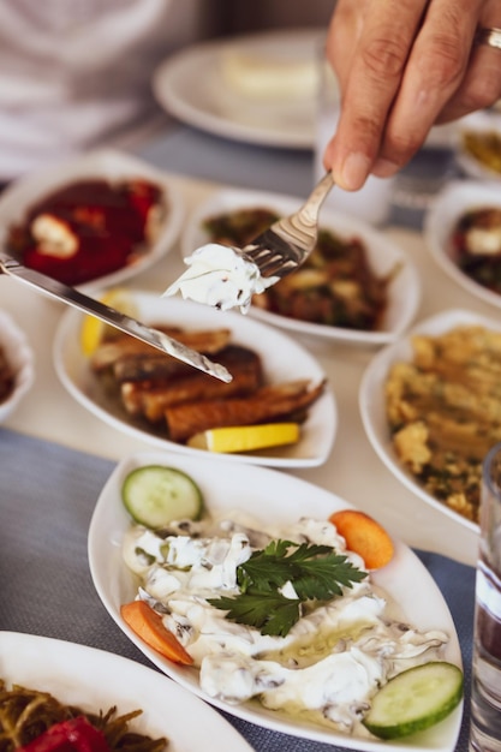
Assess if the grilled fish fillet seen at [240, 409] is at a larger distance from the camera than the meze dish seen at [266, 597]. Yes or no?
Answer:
Yes.
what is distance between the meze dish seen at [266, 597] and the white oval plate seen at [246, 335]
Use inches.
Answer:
Somewhere around 10.1 inches.
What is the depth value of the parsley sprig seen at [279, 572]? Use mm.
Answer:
Close to 663 millimetres.
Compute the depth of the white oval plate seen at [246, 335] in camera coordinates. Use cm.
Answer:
I'd say 87.6 centimetres.
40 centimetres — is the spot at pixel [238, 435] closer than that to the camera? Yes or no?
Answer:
No.
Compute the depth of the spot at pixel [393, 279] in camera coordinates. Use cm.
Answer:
Estimated at 96.3 centimetres.
